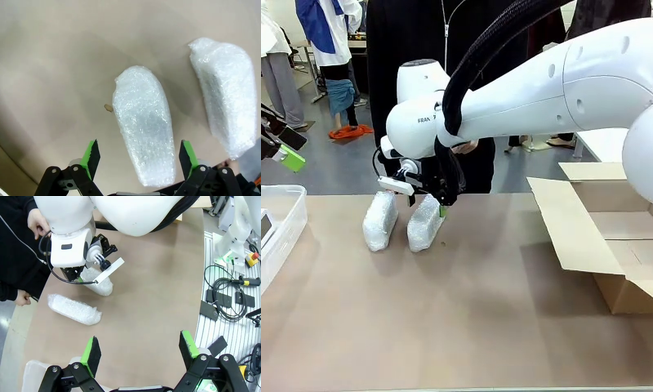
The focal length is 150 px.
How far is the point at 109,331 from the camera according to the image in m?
0.474

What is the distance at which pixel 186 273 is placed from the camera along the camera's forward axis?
535 millimetres

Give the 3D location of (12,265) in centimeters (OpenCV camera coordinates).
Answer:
(-47.4, -12.5, 44.9)

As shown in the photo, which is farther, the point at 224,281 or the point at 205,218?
the point at 205,218

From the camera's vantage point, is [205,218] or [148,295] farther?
[205,218]

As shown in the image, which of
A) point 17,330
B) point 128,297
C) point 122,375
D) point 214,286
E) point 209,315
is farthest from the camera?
point 17,330

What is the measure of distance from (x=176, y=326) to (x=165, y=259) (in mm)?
258

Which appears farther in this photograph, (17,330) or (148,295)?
(17,330)

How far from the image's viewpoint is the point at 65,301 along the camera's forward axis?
16.88 inches

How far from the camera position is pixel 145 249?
0.570 metres

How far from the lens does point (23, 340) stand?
124.7cm

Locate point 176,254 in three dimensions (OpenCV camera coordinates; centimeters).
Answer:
(18.6, -16.6, 56.2)

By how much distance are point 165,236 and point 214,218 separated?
5.992ft

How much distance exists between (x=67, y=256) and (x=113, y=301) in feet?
0.906

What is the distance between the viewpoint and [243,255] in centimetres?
63.7

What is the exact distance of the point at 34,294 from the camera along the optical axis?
693 millimetres

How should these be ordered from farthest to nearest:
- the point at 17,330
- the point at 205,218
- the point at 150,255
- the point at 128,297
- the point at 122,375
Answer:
the point at 205,218
the point at 17,330
the point at 150,255
the point at 128,297
the point at 122,375

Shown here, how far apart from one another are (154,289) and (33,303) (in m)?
1.433

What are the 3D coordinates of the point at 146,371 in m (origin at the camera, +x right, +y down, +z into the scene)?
(0.052, 0.244, 0.430)

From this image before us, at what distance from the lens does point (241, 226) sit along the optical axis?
49.4 cm

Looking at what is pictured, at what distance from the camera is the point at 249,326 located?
0.599 metres

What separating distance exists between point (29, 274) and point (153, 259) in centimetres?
54.1

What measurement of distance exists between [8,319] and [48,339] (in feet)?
4.773
